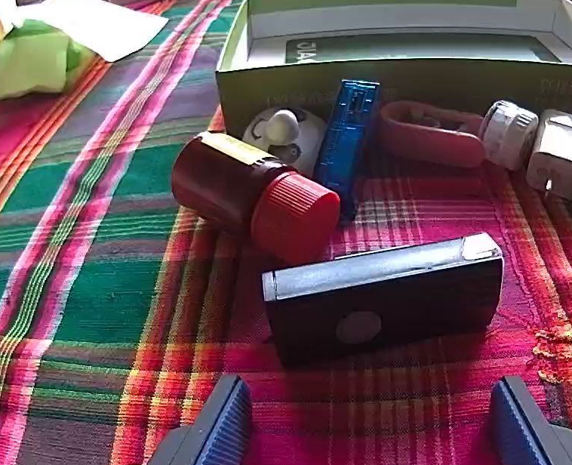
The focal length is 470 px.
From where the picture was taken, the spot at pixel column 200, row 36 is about 34 cm away.
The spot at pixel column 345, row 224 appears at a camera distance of 17 cm.
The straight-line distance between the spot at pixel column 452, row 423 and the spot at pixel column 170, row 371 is 8 cm.
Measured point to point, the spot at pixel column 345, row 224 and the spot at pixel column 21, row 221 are 16 cm apart.
